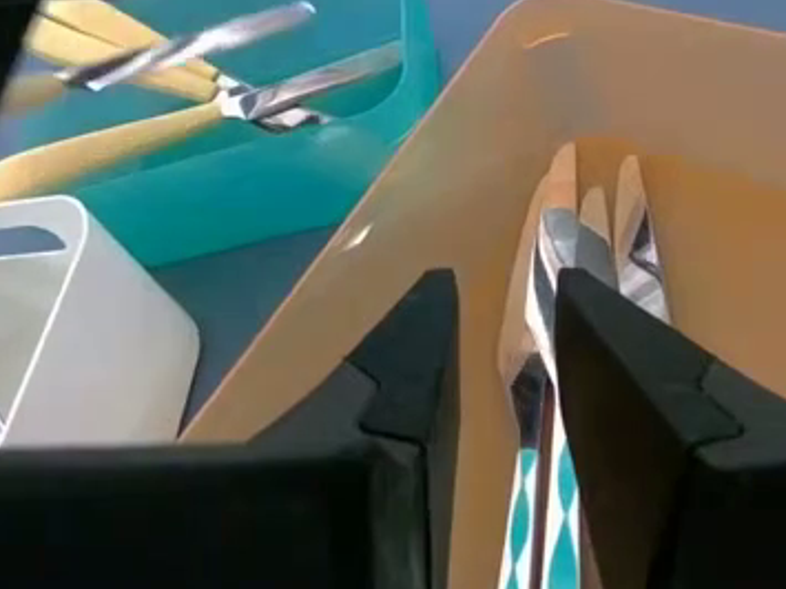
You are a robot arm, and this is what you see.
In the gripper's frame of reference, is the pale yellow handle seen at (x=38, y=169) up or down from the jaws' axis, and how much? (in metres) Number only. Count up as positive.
-0.033
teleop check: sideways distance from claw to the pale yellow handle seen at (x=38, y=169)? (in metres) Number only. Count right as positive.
-0.163
